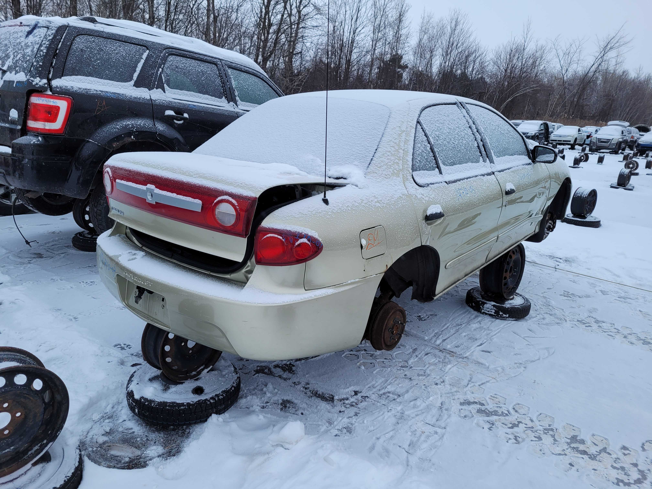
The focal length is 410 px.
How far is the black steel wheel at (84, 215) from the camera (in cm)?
415.2
